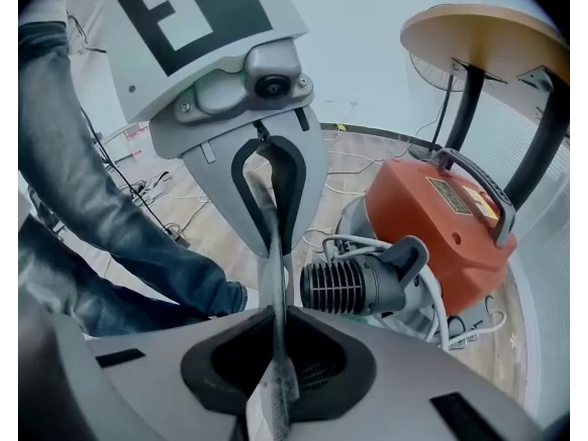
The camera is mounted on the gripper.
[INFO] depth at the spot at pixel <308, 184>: 126 millimetres
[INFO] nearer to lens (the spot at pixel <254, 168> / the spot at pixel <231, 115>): the spot at pixel <231, 115>
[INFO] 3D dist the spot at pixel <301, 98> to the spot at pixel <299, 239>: 120 millimetres
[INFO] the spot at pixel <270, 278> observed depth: 109 millimetres
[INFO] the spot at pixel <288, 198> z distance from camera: 130 millimetres
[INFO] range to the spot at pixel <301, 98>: 105 millimetres
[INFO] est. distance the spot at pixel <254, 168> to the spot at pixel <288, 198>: 1041 millimetres
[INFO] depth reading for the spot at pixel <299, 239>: 136 millimetres
